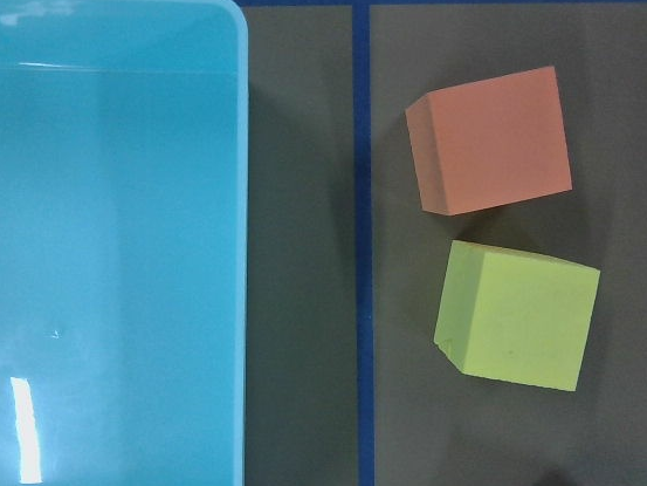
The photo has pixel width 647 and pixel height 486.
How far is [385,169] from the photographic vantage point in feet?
1.06

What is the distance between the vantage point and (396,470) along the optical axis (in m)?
0.34

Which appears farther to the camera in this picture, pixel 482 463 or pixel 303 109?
pixel 482 463

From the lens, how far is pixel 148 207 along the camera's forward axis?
317 mm

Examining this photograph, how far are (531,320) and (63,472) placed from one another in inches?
11.41

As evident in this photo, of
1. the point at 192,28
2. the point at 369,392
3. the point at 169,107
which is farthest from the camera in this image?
the point at 369,392

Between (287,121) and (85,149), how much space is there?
0.385 feet

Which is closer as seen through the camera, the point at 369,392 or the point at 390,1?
the point at 390,1

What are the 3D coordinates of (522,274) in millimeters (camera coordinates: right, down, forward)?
(99, 16, 273)

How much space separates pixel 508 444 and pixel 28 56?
362 millimetres

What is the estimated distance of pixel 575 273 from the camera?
27.4 cm

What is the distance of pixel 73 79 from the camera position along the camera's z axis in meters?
0.31

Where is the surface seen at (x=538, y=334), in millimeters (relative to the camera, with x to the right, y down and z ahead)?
(109, 46, 277)

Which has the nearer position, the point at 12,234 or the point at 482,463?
the point at 12,234

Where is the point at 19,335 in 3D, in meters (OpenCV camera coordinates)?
(-0.182, 0.055, 0.320)

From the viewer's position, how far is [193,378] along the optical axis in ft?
1.08

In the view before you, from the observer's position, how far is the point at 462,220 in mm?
328

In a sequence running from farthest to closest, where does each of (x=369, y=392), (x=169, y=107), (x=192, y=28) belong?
(x=369, y=392) > (x=169, y=107) > (x=192, y=28)

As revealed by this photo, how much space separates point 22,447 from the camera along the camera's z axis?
1.074ft

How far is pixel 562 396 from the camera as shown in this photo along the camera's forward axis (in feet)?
1.12

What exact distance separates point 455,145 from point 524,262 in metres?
0.07

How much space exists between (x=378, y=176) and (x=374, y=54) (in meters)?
0.07

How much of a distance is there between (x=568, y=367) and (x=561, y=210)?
0.10 metres
